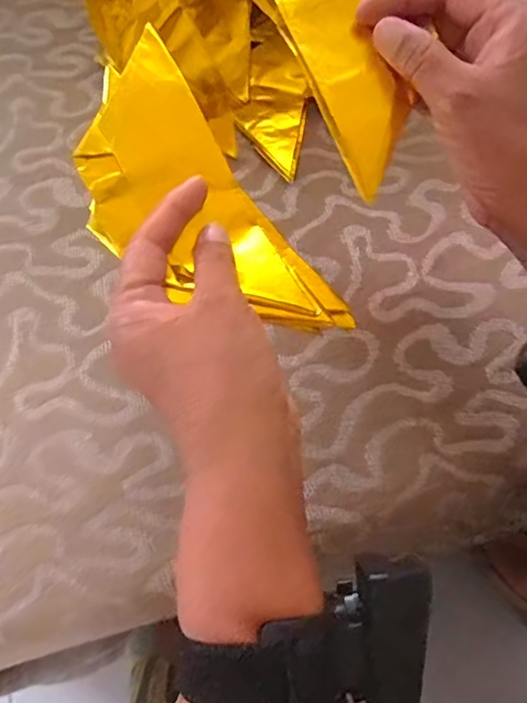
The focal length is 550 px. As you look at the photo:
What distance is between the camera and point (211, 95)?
41.7cm

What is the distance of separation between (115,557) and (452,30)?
345mm

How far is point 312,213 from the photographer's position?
0.403 meters

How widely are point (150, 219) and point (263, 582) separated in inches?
6.73

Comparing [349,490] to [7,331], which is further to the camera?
[7,331]

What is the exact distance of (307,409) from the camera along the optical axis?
13.66 inches

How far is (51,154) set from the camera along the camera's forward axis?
436 mm

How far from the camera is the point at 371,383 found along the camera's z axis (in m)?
0.353

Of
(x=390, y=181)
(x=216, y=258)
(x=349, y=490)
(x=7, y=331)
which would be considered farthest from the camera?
(x=390, y=181)

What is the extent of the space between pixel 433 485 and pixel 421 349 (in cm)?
8.7

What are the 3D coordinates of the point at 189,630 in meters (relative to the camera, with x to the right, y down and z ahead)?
(-0.029, 0.107, 0.209)

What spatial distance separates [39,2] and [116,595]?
0.498 m

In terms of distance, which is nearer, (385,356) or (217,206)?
(217,206)

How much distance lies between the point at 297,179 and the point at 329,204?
3.4 cm

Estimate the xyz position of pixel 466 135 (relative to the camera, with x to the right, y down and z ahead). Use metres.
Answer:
(0.096, -0.102, 0.258)

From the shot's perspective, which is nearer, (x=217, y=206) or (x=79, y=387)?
(x=217, y=206)

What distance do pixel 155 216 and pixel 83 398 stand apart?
0.474 ft

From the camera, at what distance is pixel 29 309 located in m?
0.376

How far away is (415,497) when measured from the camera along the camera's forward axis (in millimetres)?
338

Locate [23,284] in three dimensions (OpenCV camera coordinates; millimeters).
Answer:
(-169, -47, 384)

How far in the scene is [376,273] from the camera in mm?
379

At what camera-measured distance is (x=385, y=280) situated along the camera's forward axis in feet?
1.235

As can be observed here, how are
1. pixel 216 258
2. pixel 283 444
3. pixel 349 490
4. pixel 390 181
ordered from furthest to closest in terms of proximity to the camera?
pixel 390 181, pixel 349 490, pixel 216 258, pixel 283 444
